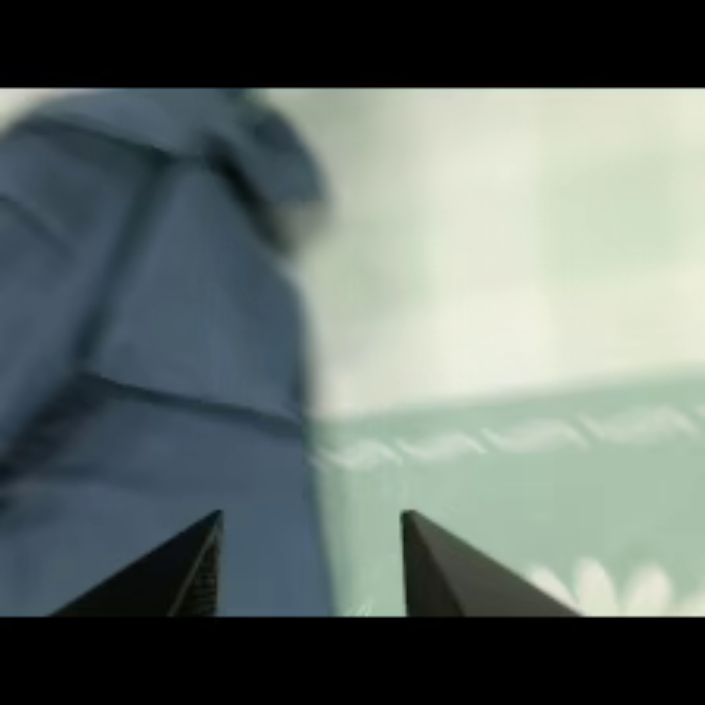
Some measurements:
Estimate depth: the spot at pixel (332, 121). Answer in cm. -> 28.7 centimetres
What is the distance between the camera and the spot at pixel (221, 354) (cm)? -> 34.2 centimetres
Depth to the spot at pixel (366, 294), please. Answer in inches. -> 11.9 inches
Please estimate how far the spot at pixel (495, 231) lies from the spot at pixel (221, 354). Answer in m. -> 0.138 metres
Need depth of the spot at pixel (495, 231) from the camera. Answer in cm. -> 27.0 centimetres
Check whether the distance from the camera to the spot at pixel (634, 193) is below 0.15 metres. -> no
